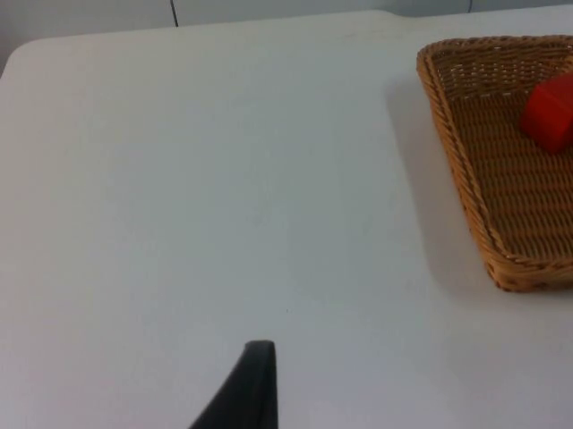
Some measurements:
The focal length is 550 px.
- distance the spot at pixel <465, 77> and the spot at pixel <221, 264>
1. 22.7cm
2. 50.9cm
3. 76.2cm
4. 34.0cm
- 4
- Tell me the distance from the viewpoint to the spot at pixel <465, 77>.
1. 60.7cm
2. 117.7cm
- 1
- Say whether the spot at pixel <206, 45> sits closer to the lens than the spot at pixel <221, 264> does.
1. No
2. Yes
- 1
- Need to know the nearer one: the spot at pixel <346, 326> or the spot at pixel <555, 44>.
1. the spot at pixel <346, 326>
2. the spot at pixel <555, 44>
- 1
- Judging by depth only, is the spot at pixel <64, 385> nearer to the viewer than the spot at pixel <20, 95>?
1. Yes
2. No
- 1
